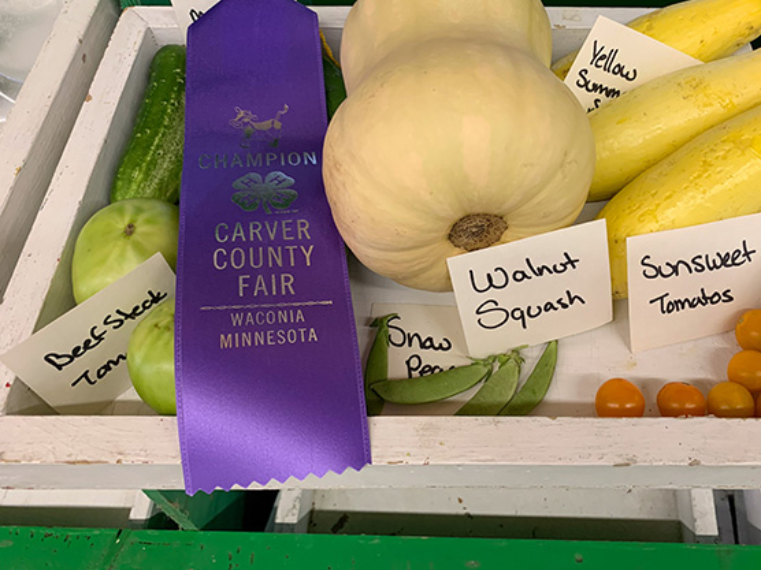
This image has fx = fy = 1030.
**What is the direct line distance between the surface at (668, 137) and the handwritten label card at pixel (534, 289)? [centimetres] Roughly is fine. Write numbers in words.**
thirteen centimetres

**how far away is the champion ribbon at pixel (262, 259) from the camera in this shot
[centimetres] Roughly is fine. Write numbers in words.**
fifty-one centimetres

**Please report the distance between the lens and the white squash at pixel (452, 129). [centimetres] Roughly is fine. Write numbers in words.**
forty-seven centimetres

**Depth of the handwritten label card at pixel (534, 289) from the viewer? [centimetres] Roughly is fine. Write numbers in words.**
fifty-one centimetres

**Find the distance between the snow pea pod at pixel (433, 384) and the camera. [centimetres] Roughly is fine. Write numbers in words.**
fifty-two centimetres

**Determine whether the cucumber at pixel (156, 134) is positioned at a distance of less than 30 centimetres from the camera.**
no

**What's the camera's distance to the squash with green stem at pixel (737, 164)? [centimetres] Roughly is fine. Write numbers in words.**
fifty-three centimetres

